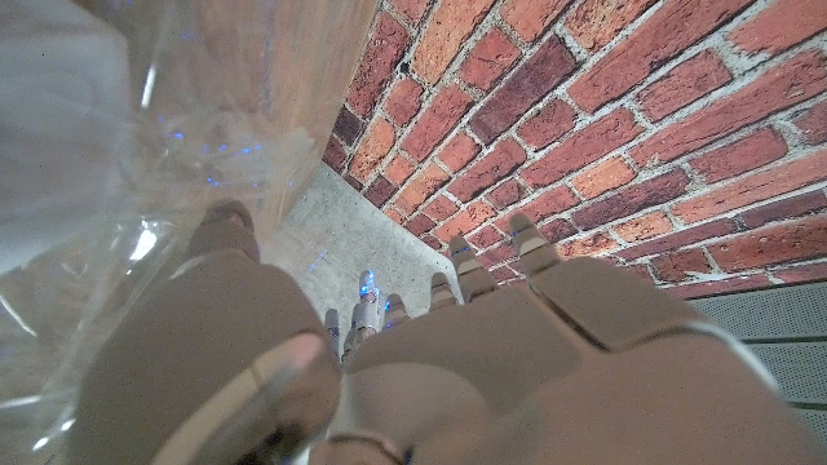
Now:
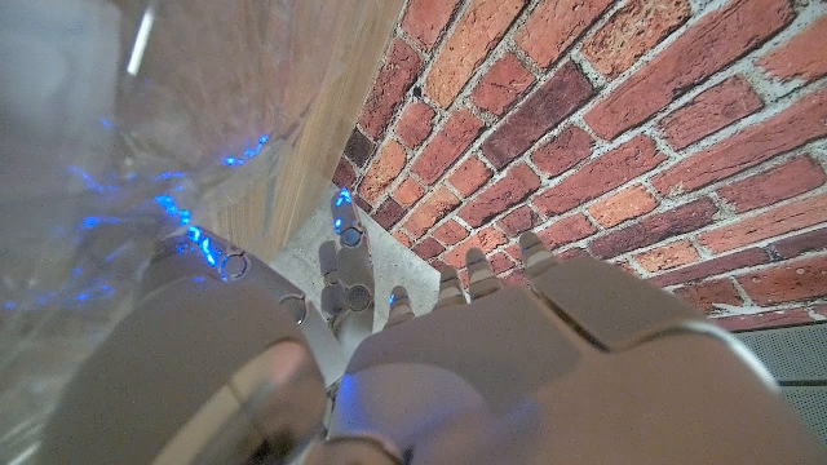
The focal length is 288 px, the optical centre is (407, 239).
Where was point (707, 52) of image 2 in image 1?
[682, 26]
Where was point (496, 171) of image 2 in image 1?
[484, 145]
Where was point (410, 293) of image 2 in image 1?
[403, 270]
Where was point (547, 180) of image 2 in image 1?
[532, 153]
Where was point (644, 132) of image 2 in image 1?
[623, 105]
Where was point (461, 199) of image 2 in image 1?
[451, 175]
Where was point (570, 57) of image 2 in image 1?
[554, 31]
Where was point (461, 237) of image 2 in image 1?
[451, 212]
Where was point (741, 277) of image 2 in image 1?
[710, 246]
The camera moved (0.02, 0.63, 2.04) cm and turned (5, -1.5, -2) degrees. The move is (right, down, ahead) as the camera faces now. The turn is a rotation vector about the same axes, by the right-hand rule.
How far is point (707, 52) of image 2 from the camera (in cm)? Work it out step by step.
Same point in image 1: (682, 26)
Lens distortion: small, but non-square pixels can throw off triangulation
Depth ≈ 31.1 cm
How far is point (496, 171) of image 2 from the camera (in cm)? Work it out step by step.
Same point in image 1: (484, 145)
Lens distortion: small
Without the rotation = (484, 145) rotated by (-5, 1.5, 2) degrees = (493, 174)
Shift in x = 493 − 496 = -3 px, too small to triangulate
Depth ≈ 52.2 cm
